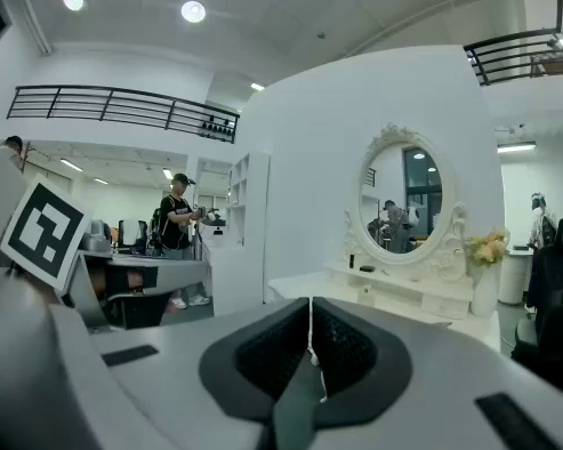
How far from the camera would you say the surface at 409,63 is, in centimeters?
The surface at 409,63 sits about 55.7 cm away.
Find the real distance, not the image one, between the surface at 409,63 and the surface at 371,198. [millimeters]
Close to 837 mm.
